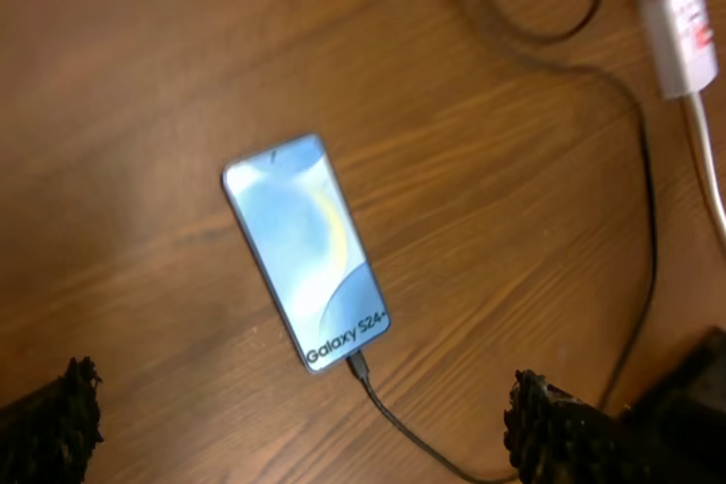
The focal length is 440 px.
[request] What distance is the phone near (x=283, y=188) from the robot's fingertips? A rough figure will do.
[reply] roughly 8 inches
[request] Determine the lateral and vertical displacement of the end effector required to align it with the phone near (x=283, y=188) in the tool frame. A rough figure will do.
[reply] left 1 inch, then down 1 inch
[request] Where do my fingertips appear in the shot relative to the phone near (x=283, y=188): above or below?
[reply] below
